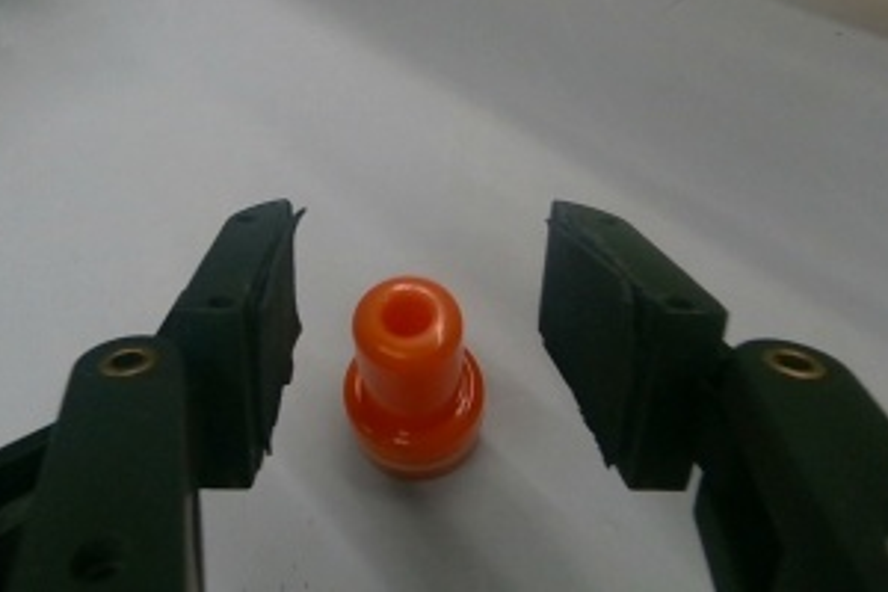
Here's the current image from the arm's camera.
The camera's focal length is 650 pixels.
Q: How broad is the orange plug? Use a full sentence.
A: A gripper closing on the orange plug needs an opening of about 0.025 m.
